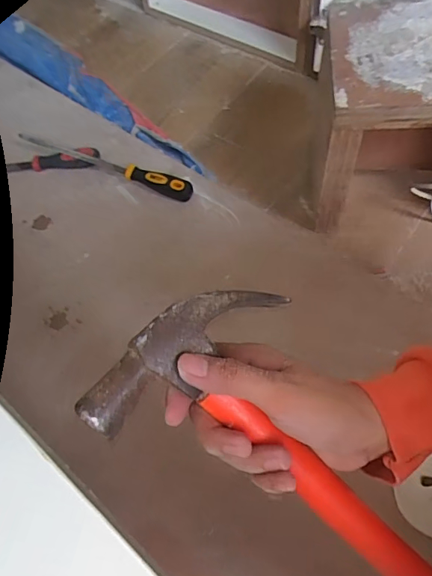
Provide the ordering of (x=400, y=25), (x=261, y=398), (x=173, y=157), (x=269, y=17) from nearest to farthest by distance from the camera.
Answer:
(x=261, y=398) < (x=400, y=25) < (x=173, y=157) < (x=269, y=17)

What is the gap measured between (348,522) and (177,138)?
2.222ft

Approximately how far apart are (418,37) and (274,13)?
44.6 cm

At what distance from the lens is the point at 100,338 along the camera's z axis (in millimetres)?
588

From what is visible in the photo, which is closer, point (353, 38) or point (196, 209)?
point (353, 38)

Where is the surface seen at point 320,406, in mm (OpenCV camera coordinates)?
(56, 63, 245)

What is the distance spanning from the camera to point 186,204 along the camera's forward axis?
682 mm

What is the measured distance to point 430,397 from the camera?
0.853 ft

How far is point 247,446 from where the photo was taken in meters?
0.250

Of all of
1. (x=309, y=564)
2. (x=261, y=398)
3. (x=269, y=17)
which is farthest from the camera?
(x=269, y=17)

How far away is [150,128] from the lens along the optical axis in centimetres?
81.1

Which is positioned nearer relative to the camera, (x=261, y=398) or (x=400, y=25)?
(x=261, y=398)

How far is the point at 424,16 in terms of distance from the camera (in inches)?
21.60

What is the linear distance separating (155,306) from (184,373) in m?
0.368

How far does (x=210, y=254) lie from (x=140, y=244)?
107 millimetres

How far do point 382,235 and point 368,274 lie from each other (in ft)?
0.290

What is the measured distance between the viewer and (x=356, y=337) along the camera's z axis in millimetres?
561

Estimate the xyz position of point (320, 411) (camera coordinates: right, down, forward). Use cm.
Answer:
(5.6, 6.6, 24.5)

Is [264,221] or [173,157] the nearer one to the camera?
[264,221]

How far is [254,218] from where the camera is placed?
65.1 cm

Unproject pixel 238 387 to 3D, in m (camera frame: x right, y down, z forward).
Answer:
(0.012, 0.053, 0.244)

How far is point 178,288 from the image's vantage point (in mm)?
624

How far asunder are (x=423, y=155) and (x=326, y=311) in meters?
0.279
